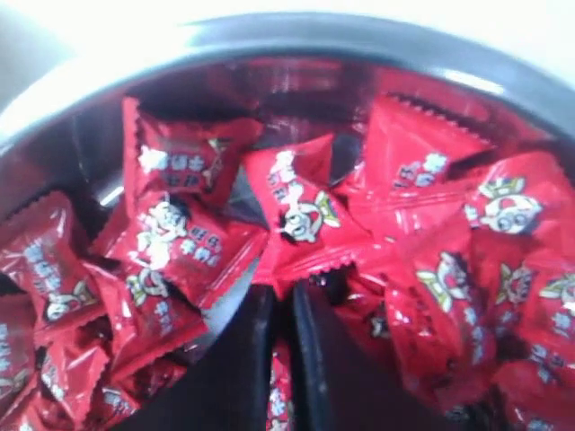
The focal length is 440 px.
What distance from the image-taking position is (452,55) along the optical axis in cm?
8.4

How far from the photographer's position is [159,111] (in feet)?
0.351

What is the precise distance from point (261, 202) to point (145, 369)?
65mm

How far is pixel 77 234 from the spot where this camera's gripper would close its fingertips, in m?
0.062

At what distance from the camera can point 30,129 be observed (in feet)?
0.319

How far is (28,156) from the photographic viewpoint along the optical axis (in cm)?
10.4

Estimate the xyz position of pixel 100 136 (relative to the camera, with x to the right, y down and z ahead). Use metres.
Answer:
(-0.046, -0.015, 0.109)

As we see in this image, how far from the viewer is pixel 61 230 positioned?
0.396 ft

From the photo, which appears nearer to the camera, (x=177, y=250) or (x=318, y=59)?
(x=318, y=59)

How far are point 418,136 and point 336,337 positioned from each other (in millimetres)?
49

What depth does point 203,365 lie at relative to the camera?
77mm

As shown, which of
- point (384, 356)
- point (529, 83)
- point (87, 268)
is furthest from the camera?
point (87, 268)

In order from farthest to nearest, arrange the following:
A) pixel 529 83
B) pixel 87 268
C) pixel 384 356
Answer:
pixel 87 268 > pixel 384 356 > pixel 529 83

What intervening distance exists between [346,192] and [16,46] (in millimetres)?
107

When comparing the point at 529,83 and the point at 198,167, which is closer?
the point at 529,83

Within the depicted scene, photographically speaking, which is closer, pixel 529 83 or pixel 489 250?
pixel 529 83

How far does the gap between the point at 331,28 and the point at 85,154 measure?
0.070m

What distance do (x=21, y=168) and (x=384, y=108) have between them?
8.7 centimetres

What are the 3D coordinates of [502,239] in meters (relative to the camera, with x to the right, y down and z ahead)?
(0.051, 0.010, 0.104)

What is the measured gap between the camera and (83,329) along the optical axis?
13.1 centimetres

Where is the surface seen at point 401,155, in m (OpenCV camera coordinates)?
(0.027, -0.010, 0.105)

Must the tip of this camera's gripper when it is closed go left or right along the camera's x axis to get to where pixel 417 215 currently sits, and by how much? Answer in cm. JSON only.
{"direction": "right", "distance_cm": 3.2}

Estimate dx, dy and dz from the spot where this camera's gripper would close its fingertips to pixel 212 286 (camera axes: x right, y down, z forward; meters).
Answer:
(-0.021, -0.006, 0.008)

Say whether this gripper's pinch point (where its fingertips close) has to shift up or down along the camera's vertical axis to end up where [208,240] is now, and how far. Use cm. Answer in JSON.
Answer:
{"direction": "up", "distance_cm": 2.0}

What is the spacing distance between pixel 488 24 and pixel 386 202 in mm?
57

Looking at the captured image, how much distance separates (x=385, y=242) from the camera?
0.103 metres

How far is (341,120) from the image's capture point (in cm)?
11.6
